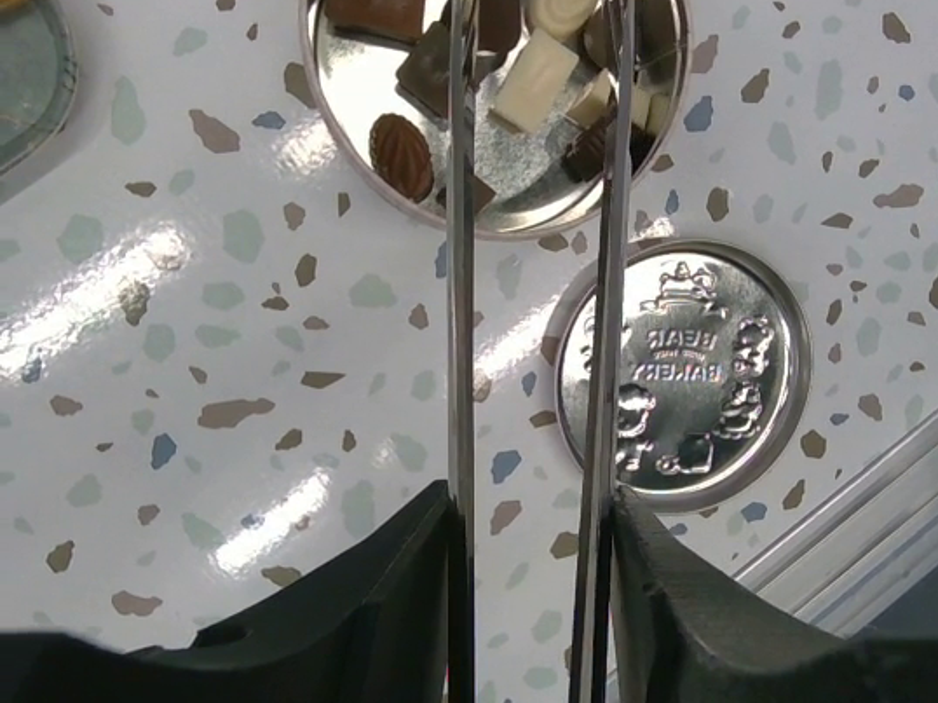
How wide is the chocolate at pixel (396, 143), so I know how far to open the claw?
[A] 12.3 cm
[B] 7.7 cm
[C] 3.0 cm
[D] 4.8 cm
C
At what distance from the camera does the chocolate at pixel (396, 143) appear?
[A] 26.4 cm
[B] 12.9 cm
A
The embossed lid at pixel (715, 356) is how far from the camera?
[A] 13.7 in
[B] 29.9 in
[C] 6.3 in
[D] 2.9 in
A
